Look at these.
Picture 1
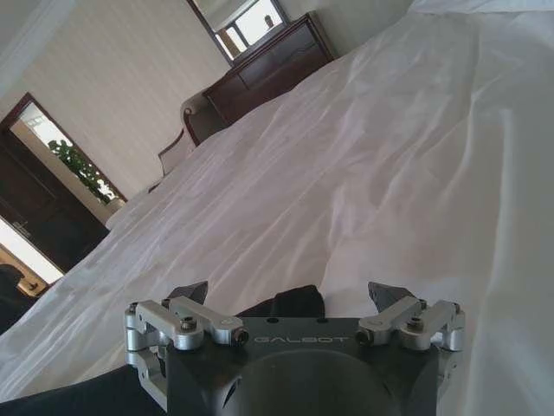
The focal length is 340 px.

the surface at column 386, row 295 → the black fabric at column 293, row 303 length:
4.4 inches
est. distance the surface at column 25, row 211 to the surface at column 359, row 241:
202.0 inches
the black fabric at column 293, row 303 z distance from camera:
10.4 inches
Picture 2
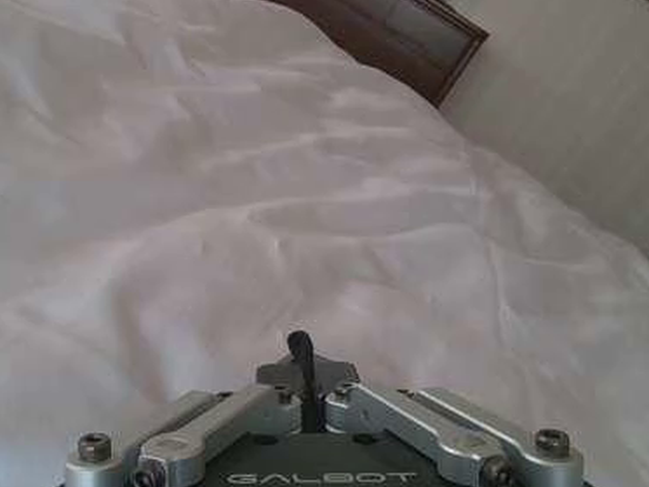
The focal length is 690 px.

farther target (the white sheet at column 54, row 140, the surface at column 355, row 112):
The surface at column 355, row 112
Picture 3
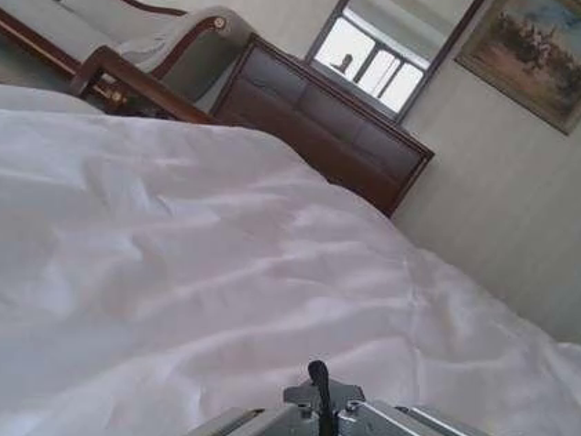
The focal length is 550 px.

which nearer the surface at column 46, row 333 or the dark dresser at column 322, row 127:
The surface at column 46, row 333
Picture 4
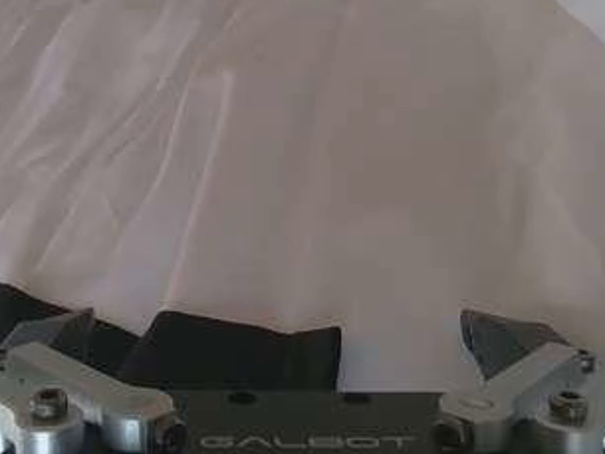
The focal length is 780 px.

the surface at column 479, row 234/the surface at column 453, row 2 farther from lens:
The surface at column 453, row 2
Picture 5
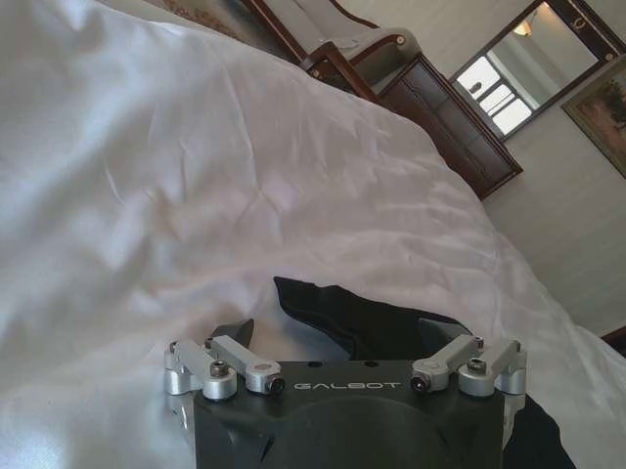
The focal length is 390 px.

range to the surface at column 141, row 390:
5.4 inches
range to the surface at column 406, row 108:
116.0 inches
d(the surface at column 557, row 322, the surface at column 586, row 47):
109.3 inches
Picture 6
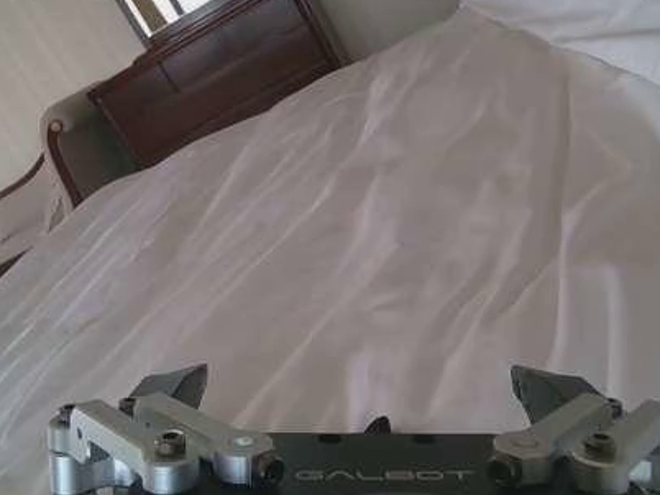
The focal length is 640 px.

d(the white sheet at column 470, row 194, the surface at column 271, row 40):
100.8 inches
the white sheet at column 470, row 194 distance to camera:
22.7 inches
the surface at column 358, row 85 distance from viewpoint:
49.8 inches
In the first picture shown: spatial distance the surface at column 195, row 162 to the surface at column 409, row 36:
33.8 inches
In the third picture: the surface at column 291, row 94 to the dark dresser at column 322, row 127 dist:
9.3 inches
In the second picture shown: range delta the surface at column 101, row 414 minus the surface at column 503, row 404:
-6.7 inches
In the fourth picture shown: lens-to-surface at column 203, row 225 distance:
11.9 inches
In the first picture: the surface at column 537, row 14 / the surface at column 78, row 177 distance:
219.8 inches
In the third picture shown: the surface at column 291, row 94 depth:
116.7 inches
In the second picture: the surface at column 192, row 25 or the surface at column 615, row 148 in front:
The surface at column 192, row 25
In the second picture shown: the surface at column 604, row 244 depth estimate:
46.8 inches
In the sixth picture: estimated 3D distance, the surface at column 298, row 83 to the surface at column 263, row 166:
81.5 inches
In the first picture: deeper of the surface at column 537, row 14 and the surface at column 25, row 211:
The surface at column 25, row 211
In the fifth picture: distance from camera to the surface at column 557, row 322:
39.6 inches
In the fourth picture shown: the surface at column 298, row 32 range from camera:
15.5 inches
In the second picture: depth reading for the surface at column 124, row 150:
14.3 inches
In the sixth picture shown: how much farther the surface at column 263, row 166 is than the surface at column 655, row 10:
17.0 inches
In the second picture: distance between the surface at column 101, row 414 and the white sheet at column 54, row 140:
6.8 inches
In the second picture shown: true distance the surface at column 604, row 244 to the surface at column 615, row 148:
97.1 inches
